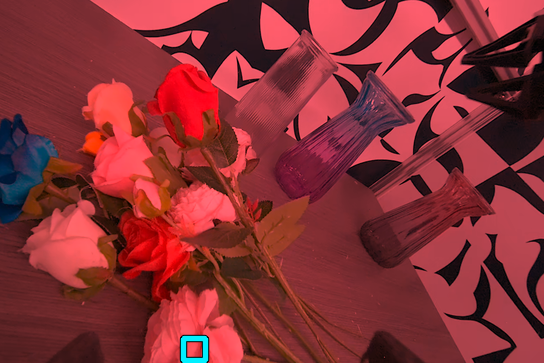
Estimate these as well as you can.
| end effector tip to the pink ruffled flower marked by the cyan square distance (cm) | 12 |
